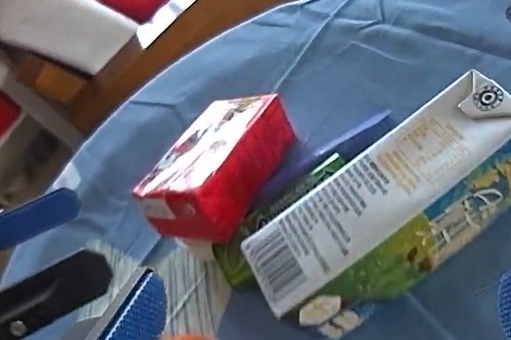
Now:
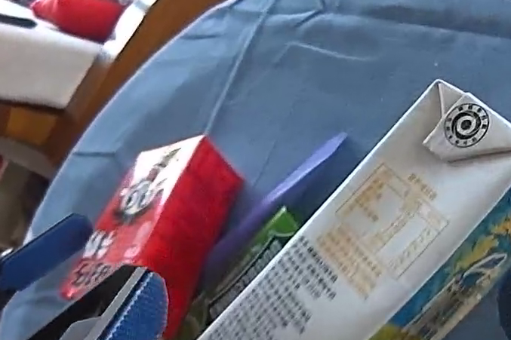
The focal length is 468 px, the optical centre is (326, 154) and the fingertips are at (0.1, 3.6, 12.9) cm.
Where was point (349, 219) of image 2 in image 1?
[401, 146]
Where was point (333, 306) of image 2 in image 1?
[384, 199]
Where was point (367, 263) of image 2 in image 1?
[412, 174]
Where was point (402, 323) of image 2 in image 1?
[430, 216]
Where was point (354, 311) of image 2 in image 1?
[399, 202]
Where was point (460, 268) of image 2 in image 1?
[472, 187]
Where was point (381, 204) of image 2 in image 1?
[425, 139]
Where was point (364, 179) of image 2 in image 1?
[415, 122]
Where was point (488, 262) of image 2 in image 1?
[490, 194]
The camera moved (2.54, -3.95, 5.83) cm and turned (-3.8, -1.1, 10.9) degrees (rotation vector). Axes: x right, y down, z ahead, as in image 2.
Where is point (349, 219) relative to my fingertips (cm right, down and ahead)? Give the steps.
In image 1: (401, 146)
Lens distortion: small
With the camera's turn undone = (401, 146) rotated by (3.8, 1.1, -10.9) degrees = (405, 100)
Parallax in y = 100 - 219 = -119 px
Pixels from centre = 100 - 154 = -54 px
Depth = (focal length * move down - pixels from centre * move ahead) / parallax = (468 * (-3.95) - (-54) * 5.83) / (-119) = (-1848.6 - (-314.82)) / (-119) = -1533.78 / (-119) = 12.9 cm
Right of the camera = (x - centre x) * depth / focal length = (349 - 326) * 12.9 / 468 = 0.6 cm
Down from the camera = (y - centre y) * depth / focal length = (219 - 154) * 12.9 / 468 = 1.8 cm
From the fingertips = (right, down, depth) - fingertips = (0.6, 1.8, 12.9) - (0.1, 3.6, 12.9) = (0.5, -1.8, 0.0) cm
Would the fingertips close on that exact spot? maybe
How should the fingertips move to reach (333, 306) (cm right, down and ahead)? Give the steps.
In image 1: (384, 199)
Lens distortion: small
With the camera's turn undone = (384, 199) rotated by (3.8, 1.1, -10.9) degrees = (397, 155)
Parallax in y = 155 - 306 = -151 px
Pixels from centre = 155 - 154 = 1 px
Depth = (focal length * move down - pixels from centre * move ahead) / parallax = (468 * (-3.95) - 1 * 5.83) / (-151) = (-1848.6 - 5.83) / (-151) = -1854.43 / (-151) = 12.3 cm
Right of the camera: about 0.2 cm
Down from the camera: about 4.2 cm
From the fingertips = (right, down, depth) - fingertips = (0.2, 4.2, 12.3) - (0.1, 3.6, 12.9) = (0.1, 0.6, -0.6) cm
Would the fingertips close on that exact spot? yes
